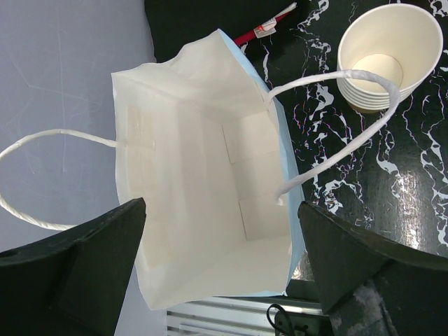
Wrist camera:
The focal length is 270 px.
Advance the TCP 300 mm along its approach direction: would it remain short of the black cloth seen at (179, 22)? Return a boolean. True
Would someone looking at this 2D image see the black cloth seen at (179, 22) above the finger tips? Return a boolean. True
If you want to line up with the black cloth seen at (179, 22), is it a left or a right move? Left
